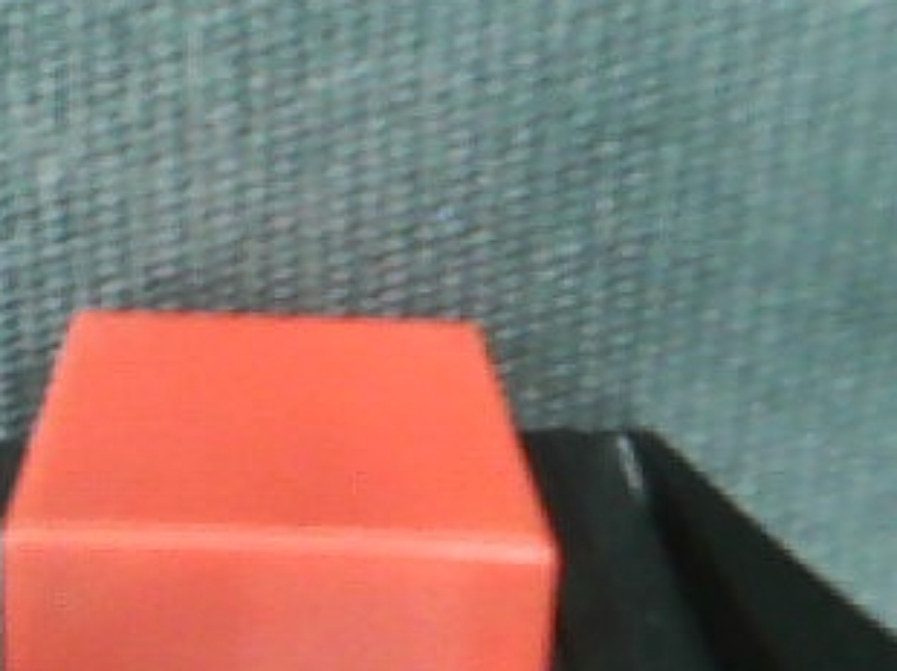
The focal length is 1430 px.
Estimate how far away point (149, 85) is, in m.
0.110
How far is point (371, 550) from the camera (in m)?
0.088
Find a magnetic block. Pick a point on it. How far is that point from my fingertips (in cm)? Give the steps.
Where the fingertips would meet: at (253, 503), depth ≈ 12.0 cm
Magnetic block: at (282, 562), depth ≈ 8.8 cm
Forward = object depth - fingertip depth = 8.8 - 12.0 = -3.2 cm
Right of the fingertips ≈ 0.2 cm
Down from the fingertips ≈ -0.5 cm
Distance = sqrt(forward^2 + right^2 + down^2) = sqrt((-3.2)^2 + 0.2^2 + (-0.5)^2) = 3.2 cm
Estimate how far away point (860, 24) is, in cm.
10.6
